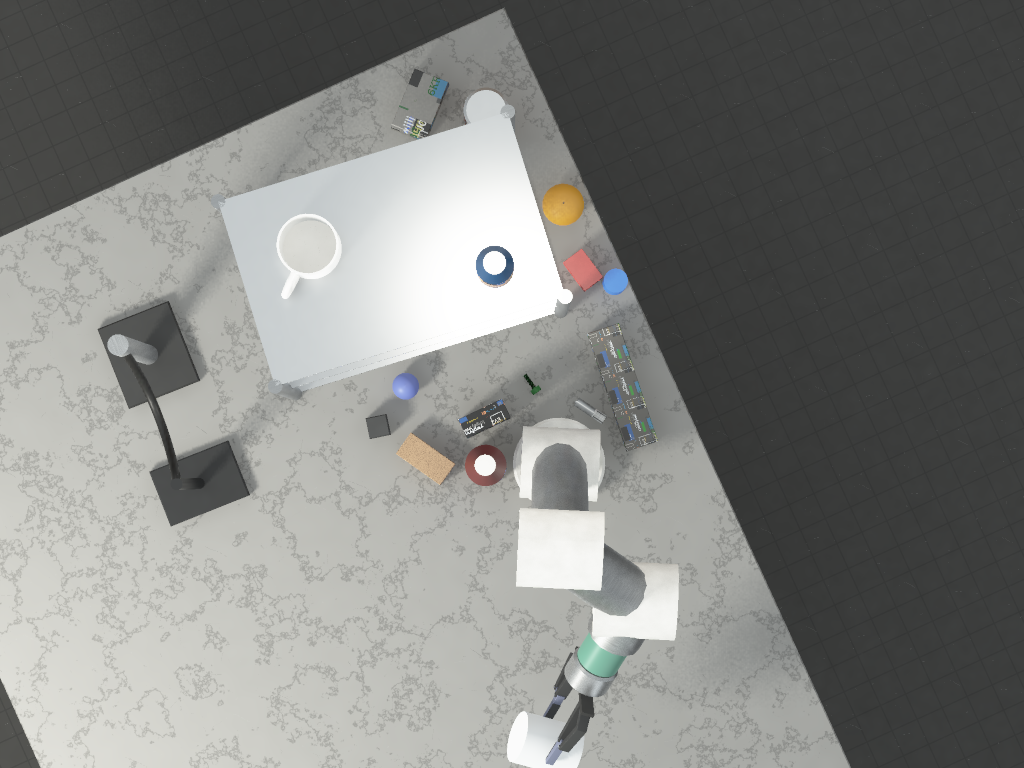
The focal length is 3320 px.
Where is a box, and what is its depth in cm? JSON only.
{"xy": [425, 458], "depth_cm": 491.3}
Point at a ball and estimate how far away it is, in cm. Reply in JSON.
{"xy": [405, 386], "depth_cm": 490.2}
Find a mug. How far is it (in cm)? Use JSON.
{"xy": [539, 742], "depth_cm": 467.7}
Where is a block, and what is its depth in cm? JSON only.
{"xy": [583, 270], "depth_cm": 491.6}
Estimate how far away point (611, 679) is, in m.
4.606
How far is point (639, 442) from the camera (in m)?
4.898
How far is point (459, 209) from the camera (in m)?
4.524
